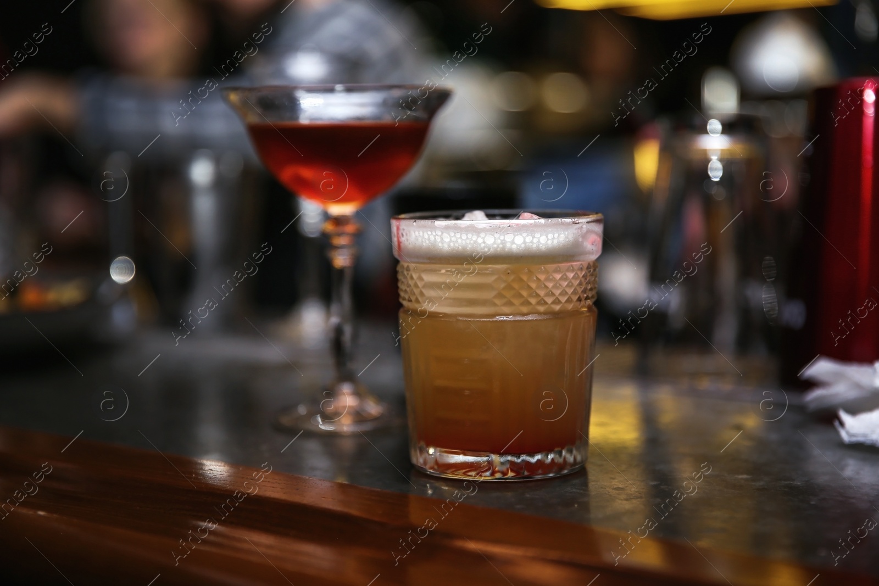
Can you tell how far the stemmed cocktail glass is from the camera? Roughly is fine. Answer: 648 millimeters.
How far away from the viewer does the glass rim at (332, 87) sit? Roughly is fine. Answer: 614 millimeters.
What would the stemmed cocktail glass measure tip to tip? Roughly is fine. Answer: 159 millimeters.
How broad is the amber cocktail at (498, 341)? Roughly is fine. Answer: 73 millimeters.
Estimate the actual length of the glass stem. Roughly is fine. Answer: 77 millimeters.
